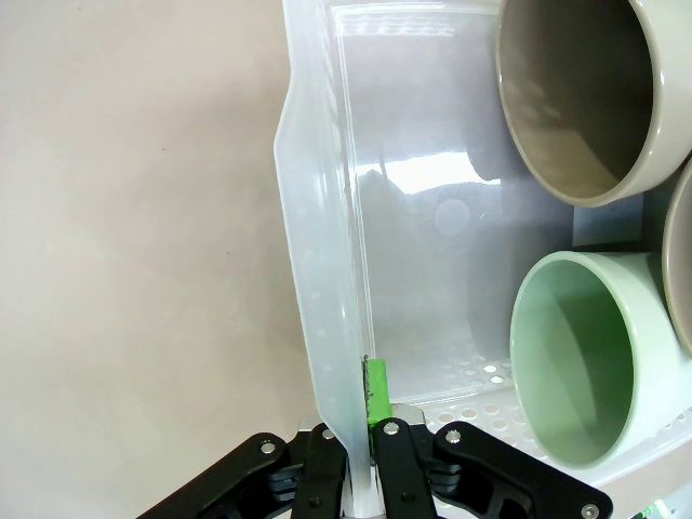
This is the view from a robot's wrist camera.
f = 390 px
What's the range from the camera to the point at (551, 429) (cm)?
approx. 14.9 cm
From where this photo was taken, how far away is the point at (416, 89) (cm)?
approx. 14.4 cm
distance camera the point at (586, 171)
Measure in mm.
approx. 123 mm
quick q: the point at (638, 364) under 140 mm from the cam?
yes
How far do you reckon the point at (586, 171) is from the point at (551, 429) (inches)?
approx. 4.4 in
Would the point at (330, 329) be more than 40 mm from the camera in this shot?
yes
